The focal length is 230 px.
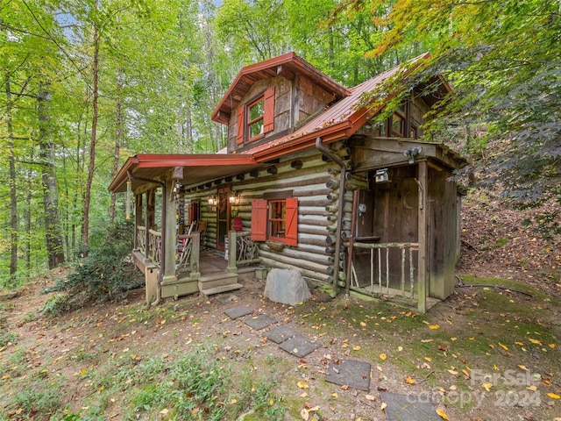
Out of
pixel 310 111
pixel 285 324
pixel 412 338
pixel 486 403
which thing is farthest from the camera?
pixel 310 111

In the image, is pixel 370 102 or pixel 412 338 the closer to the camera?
pixel 412 338

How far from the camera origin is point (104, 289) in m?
6.05

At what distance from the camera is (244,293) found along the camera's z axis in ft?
19.4

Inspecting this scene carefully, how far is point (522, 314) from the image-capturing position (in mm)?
4281

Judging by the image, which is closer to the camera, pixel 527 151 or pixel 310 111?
pixel 527 151

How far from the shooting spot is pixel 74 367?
12.2ft

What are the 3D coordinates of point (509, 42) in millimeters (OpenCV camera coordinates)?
(3314, -2427, 3387)

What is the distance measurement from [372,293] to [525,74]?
425cm

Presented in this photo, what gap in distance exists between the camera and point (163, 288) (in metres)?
5.42

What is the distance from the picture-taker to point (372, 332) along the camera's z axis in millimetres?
3842

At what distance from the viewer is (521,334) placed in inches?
143

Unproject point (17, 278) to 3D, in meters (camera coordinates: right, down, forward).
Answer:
(-11.33, 2.92, 10.08)

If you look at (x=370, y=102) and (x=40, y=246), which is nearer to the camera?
(x=370, y=102)

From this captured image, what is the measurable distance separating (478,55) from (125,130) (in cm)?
1366

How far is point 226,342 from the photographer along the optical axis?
3812mm

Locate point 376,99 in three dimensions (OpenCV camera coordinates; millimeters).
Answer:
(1898, -2193, 4633)

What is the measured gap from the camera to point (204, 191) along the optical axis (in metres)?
11.1

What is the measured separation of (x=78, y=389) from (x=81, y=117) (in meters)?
11.1

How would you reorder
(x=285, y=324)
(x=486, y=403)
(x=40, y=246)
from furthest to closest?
(x=40, y=246) → (x=285, y=324) → (x=486, y=403)

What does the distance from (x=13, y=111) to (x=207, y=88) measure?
11.7m

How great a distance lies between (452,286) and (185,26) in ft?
65.4

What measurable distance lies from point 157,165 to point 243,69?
5266mm
